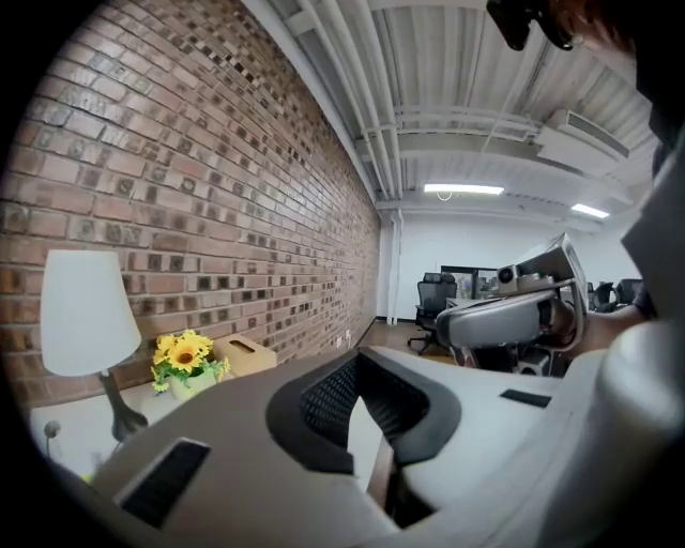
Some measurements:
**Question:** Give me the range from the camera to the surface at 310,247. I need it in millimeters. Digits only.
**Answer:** 1041

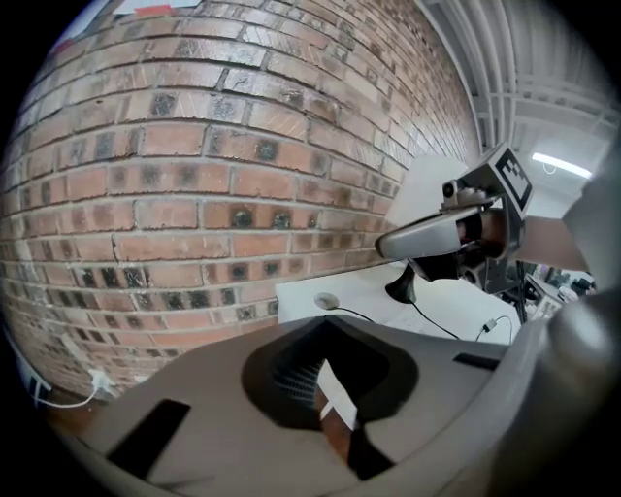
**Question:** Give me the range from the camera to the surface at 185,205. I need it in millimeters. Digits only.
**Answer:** 191

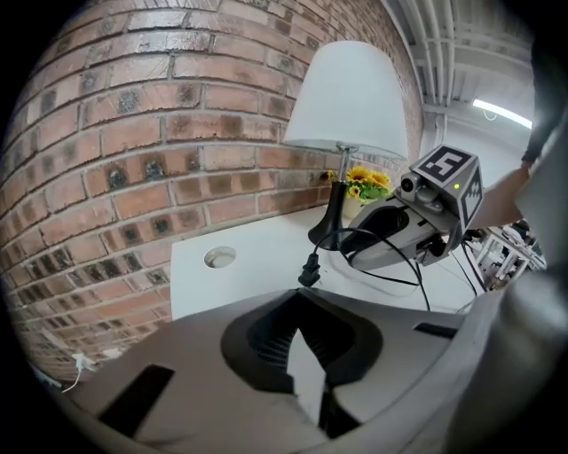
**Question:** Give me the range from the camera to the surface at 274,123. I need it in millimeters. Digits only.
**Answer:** 267

